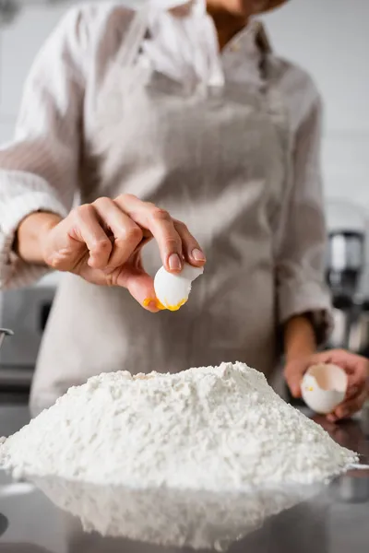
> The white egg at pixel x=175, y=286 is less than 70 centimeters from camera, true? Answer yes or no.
no
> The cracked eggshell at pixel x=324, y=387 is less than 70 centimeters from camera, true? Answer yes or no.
no
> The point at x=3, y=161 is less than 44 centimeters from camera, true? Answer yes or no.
no
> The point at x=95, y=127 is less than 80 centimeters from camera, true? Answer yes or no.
no
